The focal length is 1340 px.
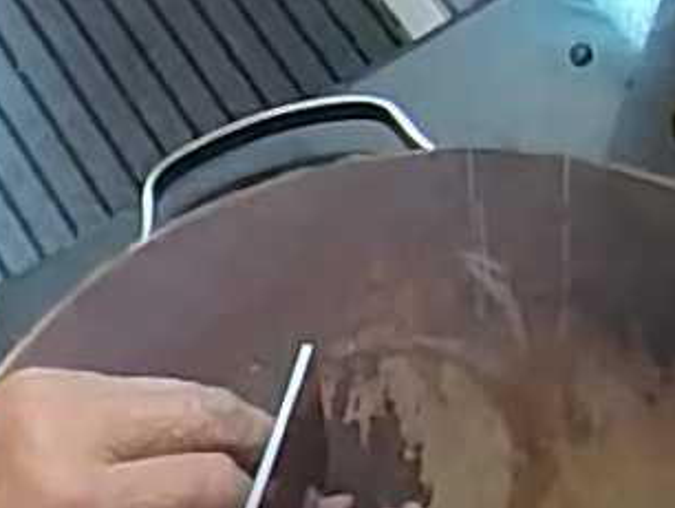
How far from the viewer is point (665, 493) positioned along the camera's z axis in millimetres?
410

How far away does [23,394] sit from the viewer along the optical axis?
0.366 meters

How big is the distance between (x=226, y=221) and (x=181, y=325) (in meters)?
0.038

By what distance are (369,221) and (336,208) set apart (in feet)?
0.039

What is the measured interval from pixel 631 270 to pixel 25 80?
1.087 m

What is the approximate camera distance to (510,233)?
0.442m

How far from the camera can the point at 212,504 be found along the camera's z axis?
35.5cm

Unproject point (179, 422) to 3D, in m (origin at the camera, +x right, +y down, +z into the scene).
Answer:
(-0.042, 0.045, 0.363)

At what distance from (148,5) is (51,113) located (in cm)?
15.9

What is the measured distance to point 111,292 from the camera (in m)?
0.441

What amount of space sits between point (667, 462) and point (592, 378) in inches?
1.36

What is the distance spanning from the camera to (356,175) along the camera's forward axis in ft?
1.473

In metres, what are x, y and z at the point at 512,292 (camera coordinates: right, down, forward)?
(0.057, 0.013, 0.437)

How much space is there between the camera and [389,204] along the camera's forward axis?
1.464 ft

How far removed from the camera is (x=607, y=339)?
430 millimetres

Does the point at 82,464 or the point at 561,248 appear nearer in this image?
the point at 82,464

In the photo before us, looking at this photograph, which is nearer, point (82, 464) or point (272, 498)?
point (82, 464)

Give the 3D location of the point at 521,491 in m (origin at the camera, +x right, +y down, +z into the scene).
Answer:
(0.057, 0.073, 0.411)

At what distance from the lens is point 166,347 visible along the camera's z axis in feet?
1.422

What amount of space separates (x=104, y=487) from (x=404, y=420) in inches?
4.38
